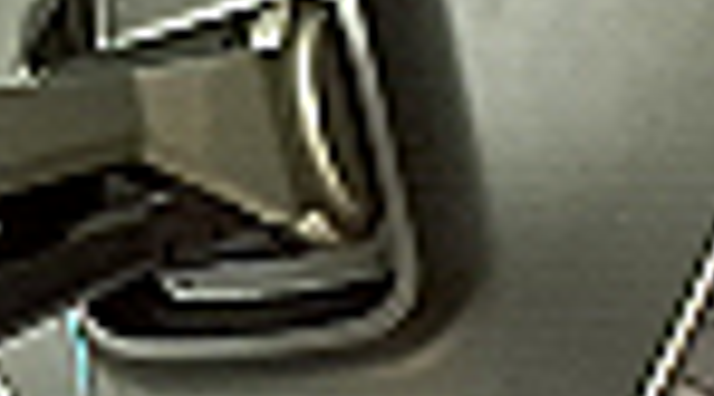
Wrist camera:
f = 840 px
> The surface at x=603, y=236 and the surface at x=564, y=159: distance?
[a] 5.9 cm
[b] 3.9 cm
[b] 3.9 cm
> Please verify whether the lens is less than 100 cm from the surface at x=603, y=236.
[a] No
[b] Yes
[b] Yes
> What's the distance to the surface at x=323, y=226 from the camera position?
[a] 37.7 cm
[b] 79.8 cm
[a] 37.7 cm
